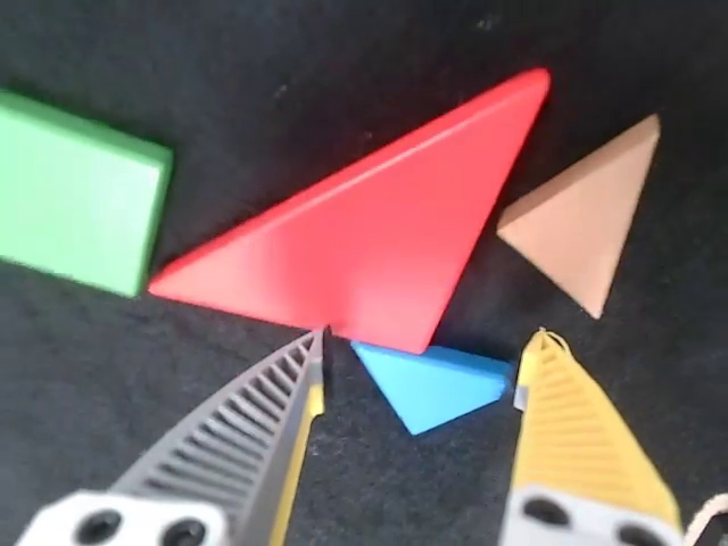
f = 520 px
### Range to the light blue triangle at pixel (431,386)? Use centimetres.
13.3 cm

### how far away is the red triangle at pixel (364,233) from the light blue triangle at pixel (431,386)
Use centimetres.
4.6 cm

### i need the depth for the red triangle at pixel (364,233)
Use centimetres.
11.4 cm

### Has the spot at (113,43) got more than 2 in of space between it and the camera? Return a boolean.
true

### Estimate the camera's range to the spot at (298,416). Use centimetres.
10.6 cm

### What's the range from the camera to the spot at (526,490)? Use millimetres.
78 mm

